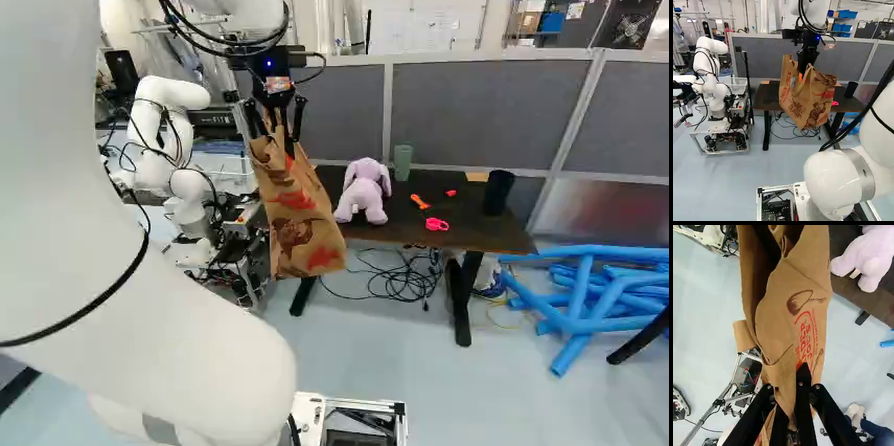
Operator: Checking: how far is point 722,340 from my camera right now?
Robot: 133 centimetres
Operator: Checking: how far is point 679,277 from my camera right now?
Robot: 119 centimetres
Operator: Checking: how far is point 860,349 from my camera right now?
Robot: 122 centimetres
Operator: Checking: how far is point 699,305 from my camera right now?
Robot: 125 centimetres
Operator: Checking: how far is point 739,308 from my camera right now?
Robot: 121 centimetres
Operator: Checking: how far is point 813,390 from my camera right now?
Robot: 12 centimetres
